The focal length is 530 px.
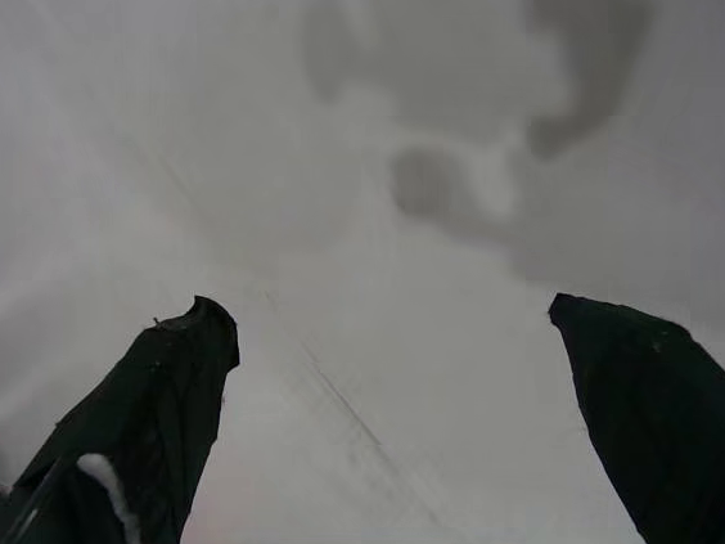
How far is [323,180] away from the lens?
8.98 inches

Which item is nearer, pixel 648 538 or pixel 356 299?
pixel 648 538

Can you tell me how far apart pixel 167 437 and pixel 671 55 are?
0.153 m

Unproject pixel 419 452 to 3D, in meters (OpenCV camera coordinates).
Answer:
(0.030, 0.094, 0.276)

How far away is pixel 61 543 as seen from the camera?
58 mm

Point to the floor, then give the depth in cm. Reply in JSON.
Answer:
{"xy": [464, 144], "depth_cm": 18.7}

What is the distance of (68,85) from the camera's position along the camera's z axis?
30.4 centimetres

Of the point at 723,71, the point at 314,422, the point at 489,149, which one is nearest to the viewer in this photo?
the point at 723,71

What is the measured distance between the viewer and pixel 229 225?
0.277 metres

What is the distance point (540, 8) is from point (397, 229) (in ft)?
0.319

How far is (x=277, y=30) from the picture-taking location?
0.680 ft

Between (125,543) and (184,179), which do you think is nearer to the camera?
(125,543)

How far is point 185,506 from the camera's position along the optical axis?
80mm

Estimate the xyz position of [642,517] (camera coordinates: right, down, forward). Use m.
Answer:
(0.042, 0.037, 0.078)

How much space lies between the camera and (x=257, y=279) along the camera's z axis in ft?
0.932

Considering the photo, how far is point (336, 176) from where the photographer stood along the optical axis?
224 mm

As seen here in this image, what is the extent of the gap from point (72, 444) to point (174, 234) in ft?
0.857

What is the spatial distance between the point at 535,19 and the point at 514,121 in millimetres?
31
